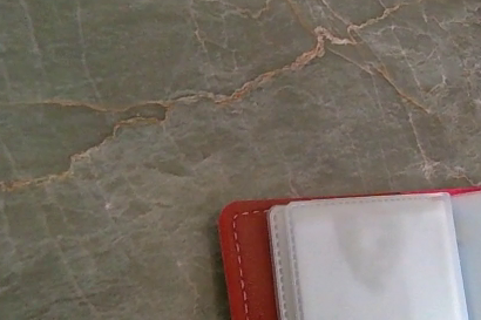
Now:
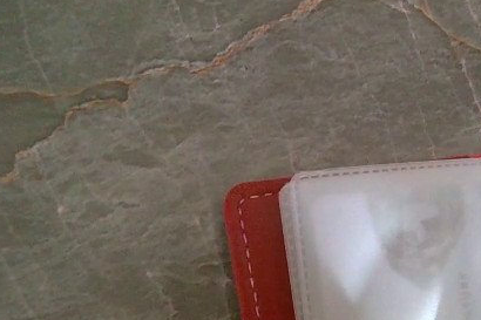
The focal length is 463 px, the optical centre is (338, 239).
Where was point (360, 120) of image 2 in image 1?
[339, 151]
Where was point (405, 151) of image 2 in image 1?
[370, 178]
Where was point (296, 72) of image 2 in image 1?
[293, 110]
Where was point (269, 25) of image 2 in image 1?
[274, 72]
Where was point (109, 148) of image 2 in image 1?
[149, 157]
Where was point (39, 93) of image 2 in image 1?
[92, 107]
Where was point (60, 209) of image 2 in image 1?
[107, 205]
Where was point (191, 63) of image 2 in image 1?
[215, 95]
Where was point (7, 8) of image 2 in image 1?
[69, 35]
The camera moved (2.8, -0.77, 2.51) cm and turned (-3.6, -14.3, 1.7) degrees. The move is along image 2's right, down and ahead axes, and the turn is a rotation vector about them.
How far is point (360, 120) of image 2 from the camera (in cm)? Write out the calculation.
In image 1: (339, 151)
Lens distortion: small
With the camera's turn undone = (339, 151) rotated by (3.6, 14.3, -1.7) degrees = (455, 115)
Shift in x = 455 - 360 = 95 px
Pixels from centre = 455 - 338 = 117 px
Depth = (focal length * move right - pixels from centre * move ahead) / shift = (463 * 2.8 - 117 * 2.51) / 95 = (1296.4 - 293.67) / 95 = 1002.73 / 95 = 10.6 cm
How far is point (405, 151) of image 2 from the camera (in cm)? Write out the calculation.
In image 1: (370, 178)
Lens distortion: small
With the camera's turn undone = (370, 178) rotated by (3.6, 14.3, -1.7) degrees = (489, 141)
Shift in x = 489 - 405 = 84 px
Pixels from centre = 489 - 338 = 151 px
Depth = (focal length * move right - pixels from centre * move ahead) / shift = (463 * 2.8 - 151 * 2.51) / 84 = (1296.4 - 379.01) / 84 = 917.39 / 84 = 10.9 cm
